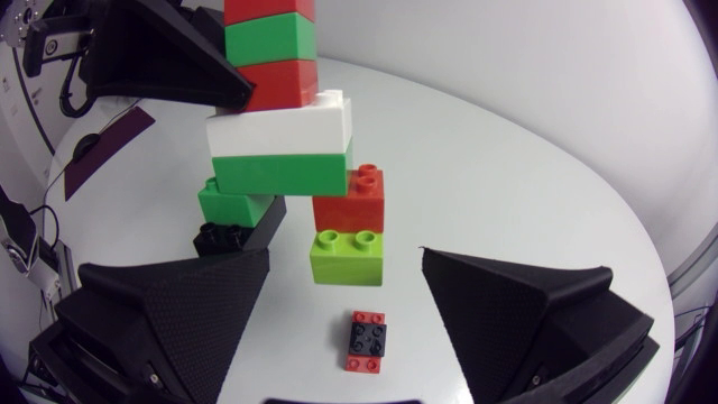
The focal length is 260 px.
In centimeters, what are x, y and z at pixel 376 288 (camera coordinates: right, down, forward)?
(3.0, 11.0, 26.8)

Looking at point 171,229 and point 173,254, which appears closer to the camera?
point 173,254

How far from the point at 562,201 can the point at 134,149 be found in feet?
3.041

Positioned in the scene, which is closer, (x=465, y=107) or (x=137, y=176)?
(x=137, y=176)

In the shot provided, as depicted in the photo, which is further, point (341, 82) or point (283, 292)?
point (341, 82)

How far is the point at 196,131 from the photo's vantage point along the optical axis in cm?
47.5

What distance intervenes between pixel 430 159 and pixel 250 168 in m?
0.357

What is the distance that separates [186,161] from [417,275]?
0.436 metres

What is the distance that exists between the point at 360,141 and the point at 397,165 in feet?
0.273

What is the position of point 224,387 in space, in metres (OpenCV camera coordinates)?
(-0.129, 0.205, 0.181)

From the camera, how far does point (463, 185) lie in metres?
0.374

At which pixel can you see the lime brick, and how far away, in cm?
(346, 257), 10.7 cm

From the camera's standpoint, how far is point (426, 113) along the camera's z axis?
51.6 cm

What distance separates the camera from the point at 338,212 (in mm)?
116

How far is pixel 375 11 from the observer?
56.1cm

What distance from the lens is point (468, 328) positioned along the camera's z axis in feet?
0.222

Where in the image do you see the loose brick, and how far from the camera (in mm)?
[366, 340], 193 mm

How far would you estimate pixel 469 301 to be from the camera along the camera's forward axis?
0.226 feet

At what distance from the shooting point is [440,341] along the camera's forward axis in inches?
8.78
